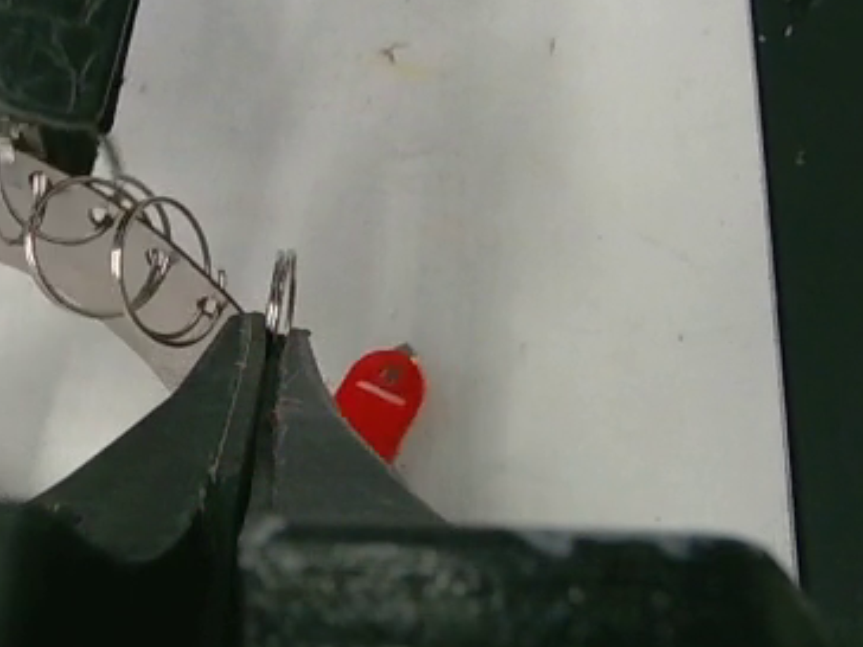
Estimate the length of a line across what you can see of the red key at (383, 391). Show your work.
True size ≈ 2.0 cm
Edges: (355, 363), (412, 420)
Size in pixels = √((412 − 355)² + (420 − 363)²) = 81 px
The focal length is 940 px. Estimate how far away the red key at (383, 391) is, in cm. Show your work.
Distance = focal length × true size / size in pixels = 940 × 2.0 / 81 = 23.2 cm
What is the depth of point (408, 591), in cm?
3.2
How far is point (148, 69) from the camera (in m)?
0.323
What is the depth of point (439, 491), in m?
0.228
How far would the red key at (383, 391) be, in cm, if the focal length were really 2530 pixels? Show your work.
Distance = focal length × true size / size in pixels = 2530 × 2.0 / 81 = 62.5 cm
